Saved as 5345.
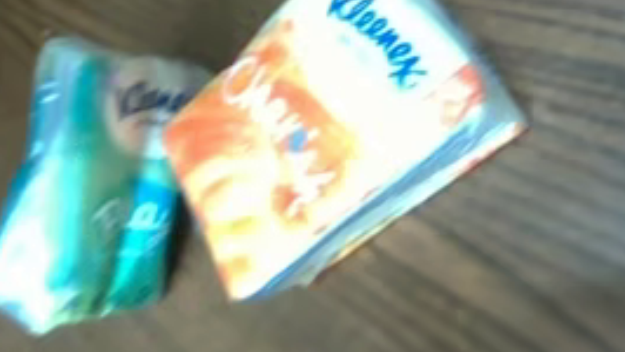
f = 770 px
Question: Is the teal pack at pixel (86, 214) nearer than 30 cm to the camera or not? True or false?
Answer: True.

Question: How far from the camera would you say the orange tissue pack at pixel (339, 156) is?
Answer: Roughly 16.6 cm.

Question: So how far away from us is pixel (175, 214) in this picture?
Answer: Roughly 23.1 cm.

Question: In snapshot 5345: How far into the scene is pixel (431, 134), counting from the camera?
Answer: Roughly 15.7 cm.

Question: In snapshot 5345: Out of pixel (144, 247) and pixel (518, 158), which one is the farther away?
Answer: Pixel (144, 247).

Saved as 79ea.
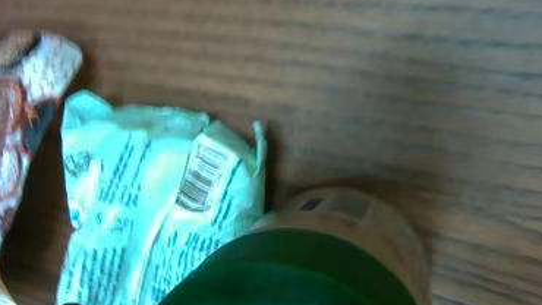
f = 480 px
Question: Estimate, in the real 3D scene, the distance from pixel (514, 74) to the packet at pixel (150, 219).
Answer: Roughly 13.4 cm.

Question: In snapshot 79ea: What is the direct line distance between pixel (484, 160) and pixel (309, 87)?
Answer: Roughly 6.8 cm.

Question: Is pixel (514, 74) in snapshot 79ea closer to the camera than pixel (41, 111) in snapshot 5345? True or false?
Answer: True.

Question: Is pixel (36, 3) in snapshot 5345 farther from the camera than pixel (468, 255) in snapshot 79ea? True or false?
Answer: True.

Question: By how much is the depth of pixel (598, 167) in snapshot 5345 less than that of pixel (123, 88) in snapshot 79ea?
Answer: 3.3 cm.

